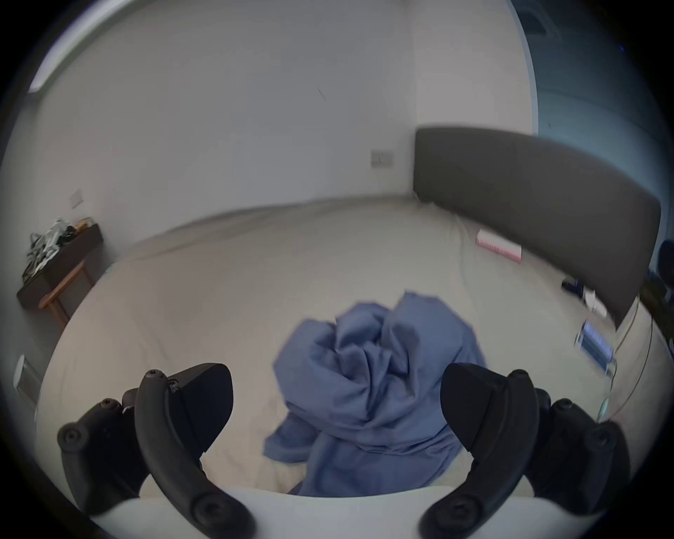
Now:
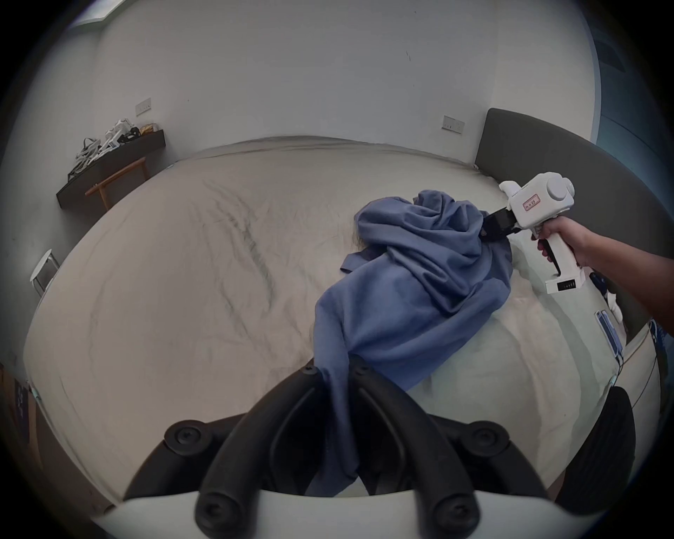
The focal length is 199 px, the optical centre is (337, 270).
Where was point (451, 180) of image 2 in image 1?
[389, 234]
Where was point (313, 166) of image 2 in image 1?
[232, 270]
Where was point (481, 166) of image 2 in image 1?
[420, 193]
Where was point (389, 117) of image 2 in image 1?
[314, 169]
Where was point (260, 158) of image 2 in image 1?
[183, 261]
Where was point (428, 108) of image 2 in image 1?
[354, 148]
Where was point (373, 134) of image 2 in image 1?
[302, 192]
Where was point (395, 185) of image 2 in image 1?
[321, 279]
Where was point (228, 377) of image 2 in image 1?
out of view
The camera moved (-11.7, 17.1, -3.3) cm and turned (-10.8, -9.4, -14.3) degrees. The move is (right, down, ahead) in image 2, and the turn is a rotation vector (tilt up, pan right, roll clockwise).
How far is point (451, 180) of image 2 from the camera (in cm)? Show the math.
Same point in image 1: (389, 234)
Lens distortion: too large to triangulate
Depth ≈ 67.0 cm
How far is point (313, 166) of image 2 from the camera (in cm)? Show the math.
Same point in image 1: (232, 270)
Lens distortion: too large to triangulate
Depth ≈ 59.5 cm
